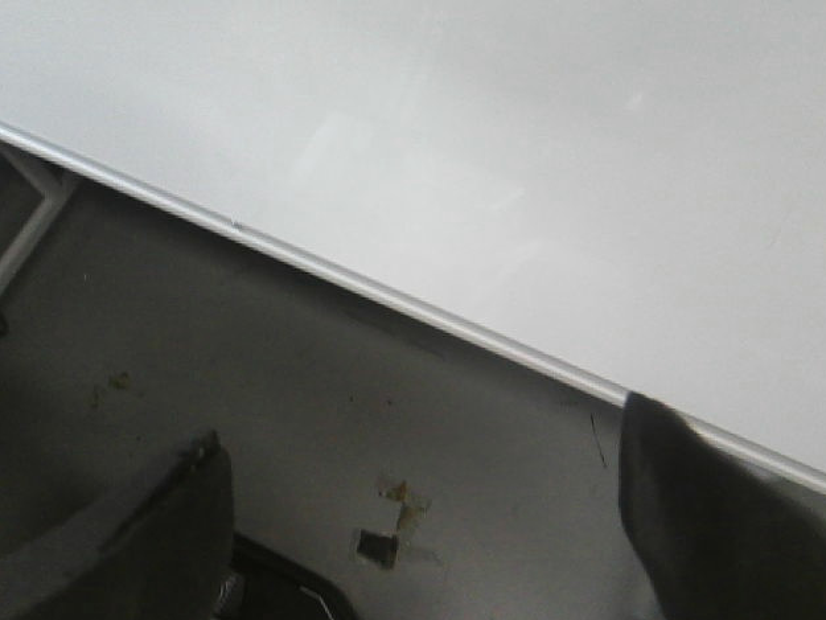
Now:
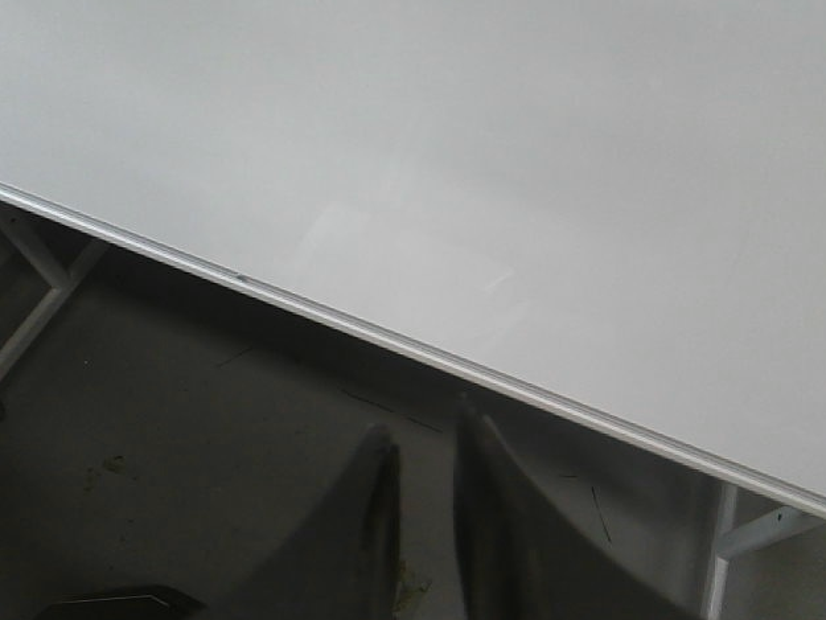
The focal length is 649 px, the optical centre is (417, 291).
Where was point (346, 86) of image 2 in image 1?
[352, 26]
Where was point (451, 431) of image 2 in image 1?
[453, 356]
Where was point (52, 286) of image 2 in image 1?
[44, 196]
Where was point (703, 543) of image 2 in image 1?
hidden
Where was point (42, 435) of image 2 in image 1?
[45, 349]
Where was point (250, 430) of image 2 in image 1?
[252, 349]
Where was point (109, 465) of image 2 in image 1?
[112, 381]
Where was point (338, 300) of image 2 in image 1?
[341, 258]
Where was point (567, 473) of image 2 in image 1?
[567, 401]
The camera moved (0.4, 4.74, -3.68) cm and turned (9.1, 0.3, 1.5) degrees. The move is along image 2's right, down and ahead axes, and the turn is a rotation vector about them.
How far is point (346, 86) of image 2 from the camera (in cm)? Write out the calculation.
Match in image 1: (352, 26)
Lens distortion: small
Corrected for the turn = (352, 26) rotated by (-9.1, -0.3, -1.5) degrees = (347, 141)
Parallax in y = 141 - 86 = 55 px
Pixels from centre = 141 - 291 = -150 px
Depth = (focal length * move down - pixels from centre * move ahead) / parallax = (649 * 4.74 - (-150) * (-3.68)) / 55 = (3076.26 - 552) / 55 = 2524.26 / 55 = 45.9 cm
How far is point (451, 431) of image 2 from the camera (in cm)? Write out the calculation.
Match in image 1: (453, 356)
Lens distortion: small
Corrected for the turn = (453, 356) rotated by (-9.1, -0.3, -1.5) degrees = (454, 462)
Parallax in y = 462 - 431 = 31 px
Pixels from centre = 462 - 291 = 171 px
Depth = (focal length * move down - pixels from centre * move ahead) / parallax = (649 * 4.74 - 171 * (-3.68)) / 31 = (3076.26 - (-629.28)) / 31 = 3705.54 / 31 = 119.5 cm
